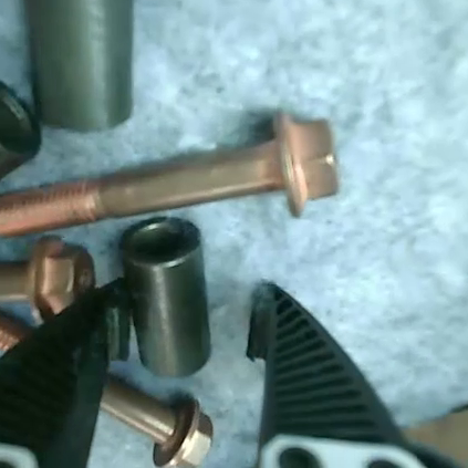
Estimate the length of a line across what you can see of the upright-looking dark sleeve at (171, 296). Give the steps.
Actual span ≈ 1.6 cm
Endpoints: (131, 300), (206, 293)
Span in pixels = sqrt((206 - 131)^2 + (300 - 293)^2) = 75 px
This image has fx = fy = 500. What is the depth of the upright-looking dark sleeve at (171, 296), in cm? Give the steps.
Distance from the camera = focal length * actual span / span in pixels = 500 * 1.6 / 75 = 10.7 cm
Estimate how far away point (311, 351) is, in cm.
9.7
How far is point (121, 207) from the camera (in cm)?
10.2
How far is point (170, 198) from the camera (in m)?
0.10
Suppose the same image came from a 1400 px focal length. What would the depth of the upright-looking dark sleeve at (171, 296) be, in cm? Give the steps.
Distance from the camera = focal length * actual span / span in pixels = 1400 * 1.6 / 75 = 29.9 cm
